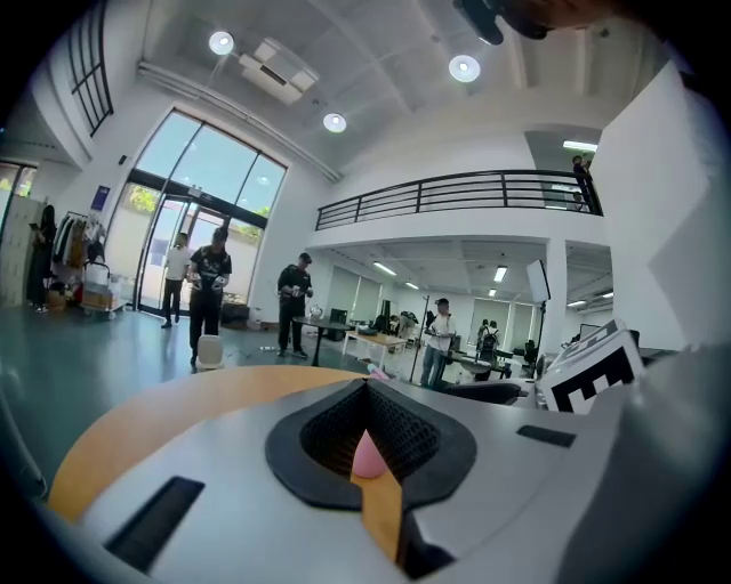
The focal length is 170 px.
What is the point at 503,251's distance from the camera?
232.9cm

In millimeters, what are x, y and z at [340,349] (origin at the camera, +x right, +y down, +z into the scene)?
(-517, 1171, 3559)

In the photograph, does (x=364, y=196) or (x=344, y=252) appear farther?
(x=344, y=252)

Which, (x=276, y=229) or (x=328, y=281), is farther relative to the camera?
(x=328, y=281)

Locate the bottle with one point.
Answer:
(368, 455)

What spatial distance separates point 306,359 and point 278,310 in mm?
1729

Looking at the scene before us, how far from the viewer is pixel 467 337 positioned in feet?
16.599

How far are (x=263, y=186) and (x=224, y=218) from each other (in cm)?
111.4

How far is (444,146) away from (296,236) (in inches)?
140.37

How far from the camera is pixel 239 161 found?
2.566 m

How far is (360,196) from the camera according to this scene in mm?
3254

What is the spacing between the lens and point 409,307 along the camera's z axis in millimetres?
5882

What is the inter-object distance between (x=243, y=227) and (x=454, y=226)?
12.555 feet

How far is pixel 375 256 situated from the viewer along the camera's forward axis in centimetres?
425.8

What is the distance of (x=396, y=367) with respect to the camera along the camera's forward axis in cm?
310.6

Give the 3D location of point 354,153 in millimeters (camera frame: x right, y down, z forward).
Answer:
(-260, -3488, 3535)

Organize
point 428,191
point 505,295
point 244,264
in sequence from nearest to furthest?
point 428,191 → point 244,264 → point 505,295

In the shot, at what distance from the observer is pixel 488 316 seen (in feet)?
15.774
